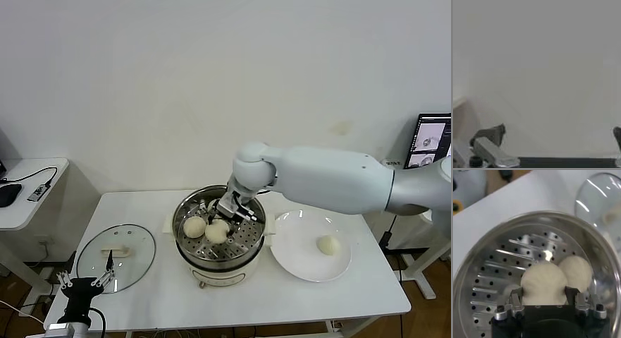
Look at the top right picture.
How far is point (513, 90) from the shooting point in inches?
27.91

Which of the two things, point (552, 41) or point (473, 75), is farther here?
point (473, 75)

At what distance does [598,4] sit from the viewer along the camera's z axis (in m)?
0.636

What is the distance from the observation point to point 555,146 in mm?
715

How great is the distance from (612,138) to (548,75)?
0.716 ft

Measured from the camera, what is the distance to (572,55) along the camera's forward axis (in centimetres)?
66.6

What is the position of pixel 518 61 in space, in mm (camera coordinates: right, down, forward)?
(-46, -57, 693)

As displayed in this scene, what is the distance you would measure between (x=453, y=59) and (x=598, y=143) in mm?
420

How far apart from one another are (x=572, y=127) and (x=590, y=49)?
19.5 cm

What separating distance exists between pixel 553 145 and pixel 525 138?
0.240 feet

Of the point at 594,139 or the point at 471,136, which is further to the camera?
the point at 471,136

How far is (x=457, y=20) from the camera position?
70.4 centimetres

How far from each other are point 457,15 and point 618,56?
0.407 m

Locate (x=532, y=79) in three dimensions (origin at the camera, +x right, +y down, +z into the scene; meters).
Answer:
(-0.010, -0.013, 0.694)

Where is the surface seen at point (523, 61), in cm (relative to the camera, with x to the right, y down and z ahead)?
(-3.3, -5.5, 69.1)

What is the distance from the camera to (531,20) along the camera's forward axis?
2.199ft

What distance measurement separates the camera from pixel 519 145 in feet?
2.402

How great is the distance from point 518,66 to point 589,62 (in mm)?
173

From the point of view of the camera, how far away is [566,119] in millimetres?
696

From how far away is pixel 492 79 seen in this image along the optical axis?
713 millimetres

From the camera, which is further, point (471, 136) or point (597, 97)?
point (471, 136)
